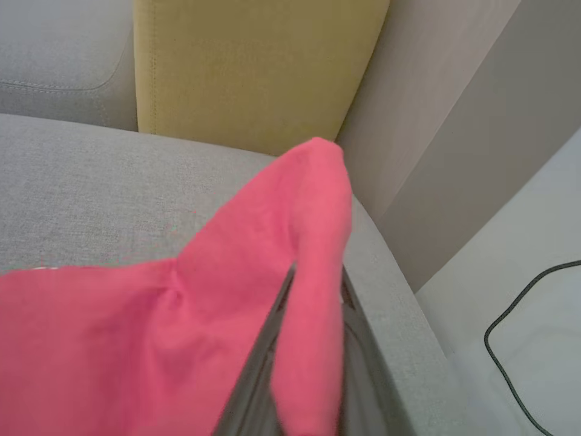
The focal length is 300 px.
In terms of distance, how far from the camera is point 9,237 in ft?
0.66

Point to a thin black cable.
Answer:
[558, 267]

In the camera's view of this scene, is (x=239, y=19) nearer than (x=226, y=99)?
Yes

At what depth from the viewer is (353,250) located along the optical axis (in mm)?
322

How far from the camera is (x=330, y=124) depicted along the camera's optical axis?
19.04 inches

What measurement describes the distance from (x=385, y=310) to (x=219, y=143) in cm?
33.2

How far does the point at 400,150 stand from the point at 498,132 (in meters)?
0.12

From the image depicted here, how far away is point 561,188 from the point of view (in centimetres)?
41.4

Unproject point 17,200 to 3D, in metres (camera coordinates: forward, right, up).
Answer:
(0.226, -0.197, 0.012)

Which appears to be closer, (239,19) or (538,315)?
(239,19)

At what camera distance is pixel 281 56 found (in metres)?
0.39

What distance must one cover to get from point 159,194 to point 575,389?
0.59m

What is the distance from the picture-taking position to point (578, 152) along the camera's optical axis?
1.303ft

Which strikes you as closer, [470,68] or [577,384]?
[470,68]

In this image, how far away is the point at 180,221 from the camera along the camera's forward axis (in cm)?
26.2

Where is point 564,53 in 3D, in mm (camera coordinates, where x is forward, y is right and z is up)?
(307, 299, 182)

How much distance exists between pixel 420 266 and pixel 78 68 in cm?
65.9

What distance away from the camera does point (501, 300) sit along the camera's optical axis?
0.48 m
